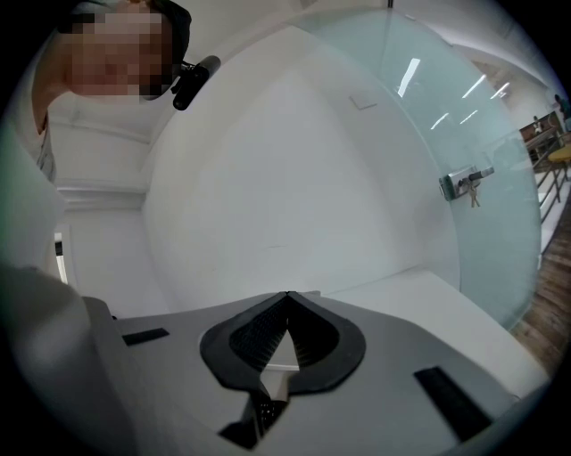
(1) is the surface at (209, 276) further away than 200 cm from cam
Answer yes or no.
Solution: No.
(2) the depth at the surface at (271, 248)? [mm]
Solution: 577
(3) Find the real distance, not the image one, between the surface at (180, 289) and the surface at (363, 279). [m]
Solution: 1.344
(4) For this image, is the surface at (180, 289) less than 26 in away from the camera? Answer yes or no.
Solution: No.
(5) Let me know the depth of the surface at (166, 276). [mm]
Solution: 1019
